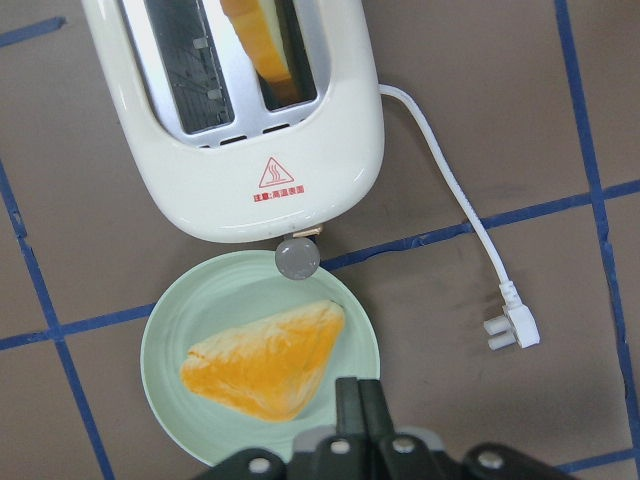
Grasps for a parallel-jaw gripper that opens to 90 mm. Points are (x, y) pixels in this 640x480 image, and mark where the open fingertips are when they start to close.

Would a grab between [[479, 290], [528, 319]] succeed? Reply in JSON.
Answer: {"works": false, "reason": "finger_hits_object"}

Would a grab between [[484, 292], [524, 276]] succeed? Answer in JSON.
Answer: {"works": true}

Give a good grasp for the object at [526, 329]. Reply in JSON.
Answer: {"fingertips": [[485, 302], [529, 288]]}

